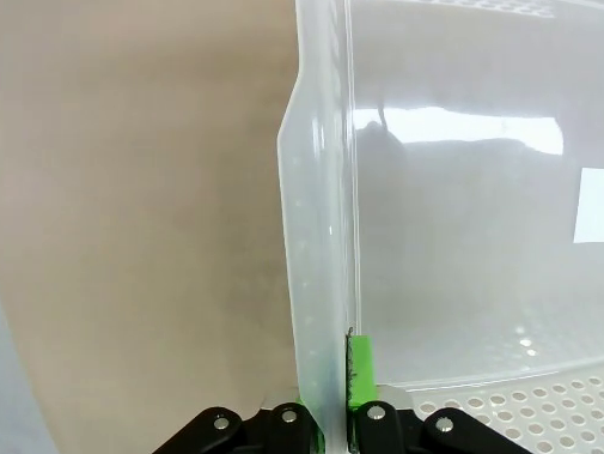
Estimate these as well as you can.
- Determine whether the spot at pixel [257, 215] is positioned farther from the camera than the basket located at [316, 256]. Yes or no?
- Yes.
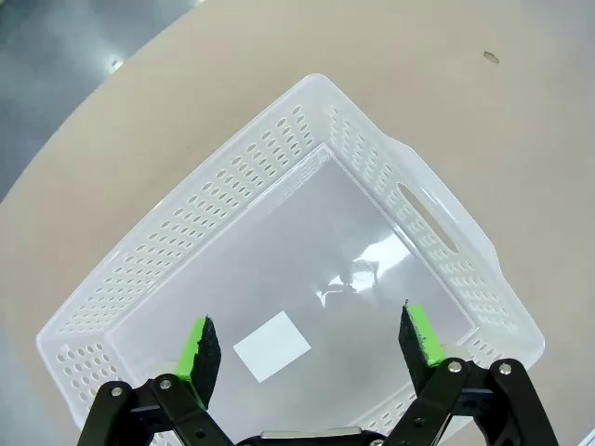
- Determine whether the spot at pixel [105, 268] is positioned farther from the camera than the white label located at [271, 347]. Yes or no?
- No.
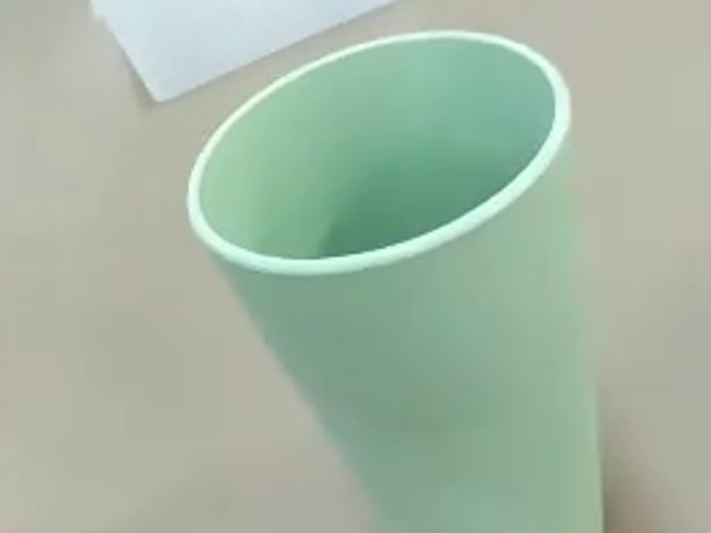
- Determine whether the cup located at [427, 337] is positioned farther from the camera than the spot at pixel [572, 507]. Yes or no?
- No.
